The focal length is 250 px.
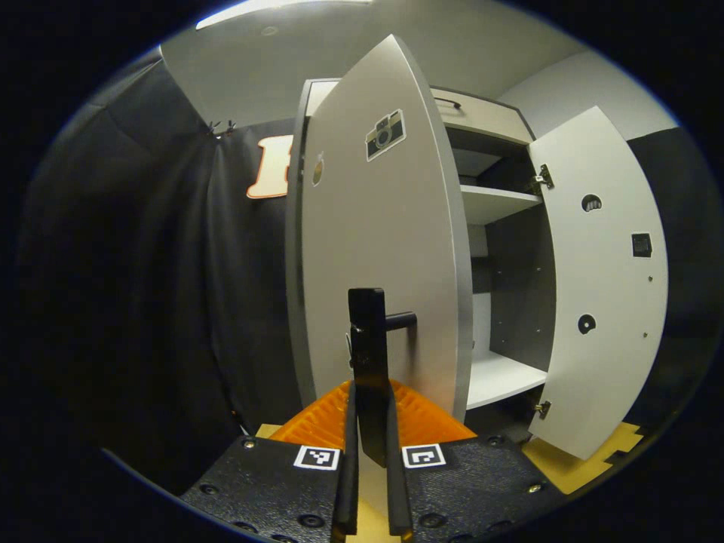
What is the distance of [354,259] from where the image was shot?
19.5 cm

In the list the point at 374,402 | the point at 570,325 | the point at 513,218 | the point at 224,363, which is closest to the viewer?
the point at 374,402

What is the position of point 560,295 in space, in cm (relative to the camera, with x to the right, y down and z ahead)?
(38.5, 5.1, 35.0)

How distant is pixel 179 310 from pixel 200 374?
240mm

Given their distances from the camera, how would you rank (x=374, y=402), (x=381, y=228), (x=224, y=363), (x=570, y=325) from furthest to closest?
1. (x=224, y=363)
2. (x=570, y=325)
3. (x=381, y=228)
4. (x=374, y=402)

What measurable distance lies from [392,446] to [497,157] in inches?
26.36

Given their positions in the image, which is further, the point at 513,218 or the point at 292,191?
the point at 513,218

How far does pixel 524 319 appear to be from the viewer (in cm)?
48.1

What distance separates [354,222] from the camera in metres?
0.195

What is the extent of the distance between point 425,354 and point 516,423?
0.608 meters

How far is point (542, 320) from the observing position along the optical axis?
0.413m

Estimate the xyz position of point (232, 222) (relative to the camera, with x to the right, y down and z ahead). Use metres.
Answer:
(-0.429, -0.186, 0.703)

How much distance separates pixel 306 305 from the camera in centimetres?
29.7

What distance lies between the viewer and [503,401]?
0.507m

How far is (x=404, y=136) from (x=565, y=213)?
0.388 m

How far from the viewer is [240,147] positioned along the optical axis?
728 millimetres

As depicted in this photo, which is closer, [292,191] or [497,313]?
[292,191]

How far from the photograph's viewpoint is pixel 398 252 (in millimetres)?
149

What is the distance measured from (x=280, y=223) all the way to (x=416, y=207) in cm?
66.2

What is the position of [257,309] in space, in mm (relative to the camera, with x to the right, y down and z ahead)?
(-328, 134, 698)

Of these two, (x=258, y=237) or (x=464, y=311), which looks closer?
(x=464, y=311)

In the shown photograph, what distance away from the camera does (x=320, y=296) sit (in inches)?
10.13

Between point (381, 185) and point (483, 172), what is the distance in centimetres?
60.0
